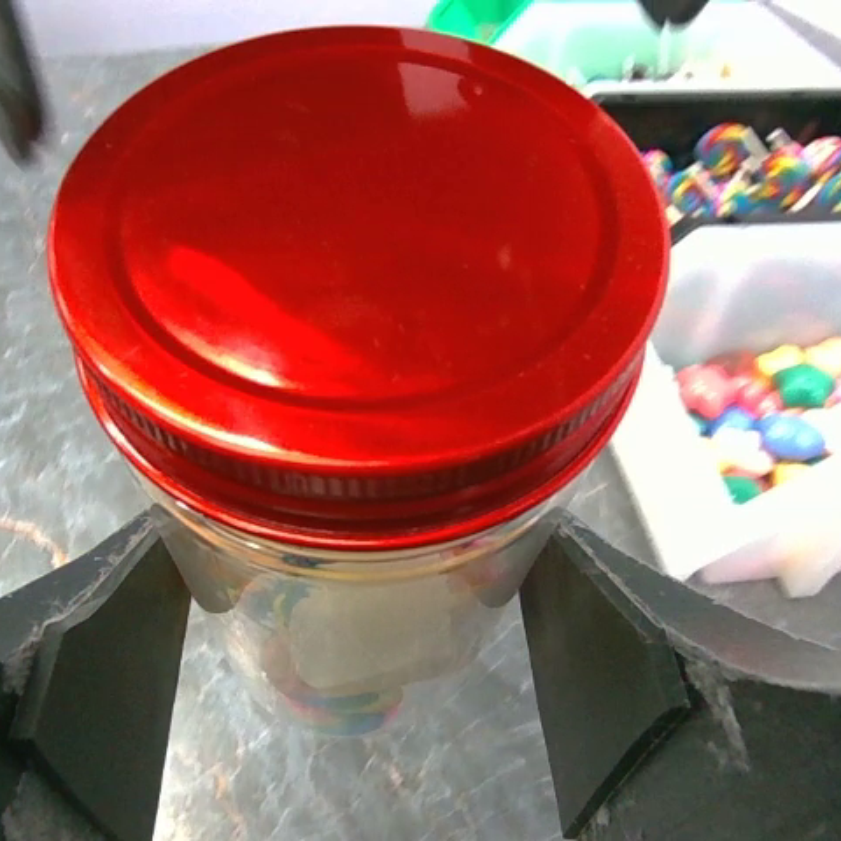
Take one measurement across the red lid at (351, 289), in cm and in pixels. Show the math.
Real span ≈ 5.6 cm
Endpoints: (53, 289), (663, 289)
Span in the image = 663 - 53 = 610 px
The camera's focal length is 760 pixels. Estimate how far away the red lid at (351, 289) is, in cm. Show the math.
Distance = focal length · real span / span in the image = 760 · 5.6 / 610 = 7.0 cm
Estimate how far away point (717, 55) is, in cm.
47.1
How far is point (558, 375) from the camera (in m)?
0.06
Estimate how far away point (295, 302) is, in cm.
6.8
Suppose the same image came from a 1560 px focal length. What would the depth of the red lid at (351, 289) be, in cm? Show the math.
Distance = focal length · real span / span in the image = 1560 · 5.6 / 610 = 14.3 cm
